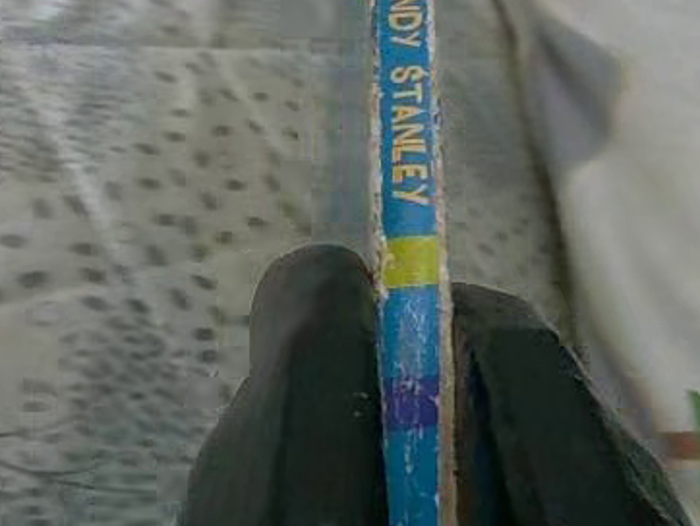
| which farther the spot at pixel (18, 223) or the spot at pixel (660, 219) | The spot at pixel (660, 219). |
| camera-nearest of the spot at pixel (449, 12) and the spot at pixel (584, 175) | The spot at pixel (584, 175). |
| the spot at pixel (627, 302) depth | 13.3 inches. |
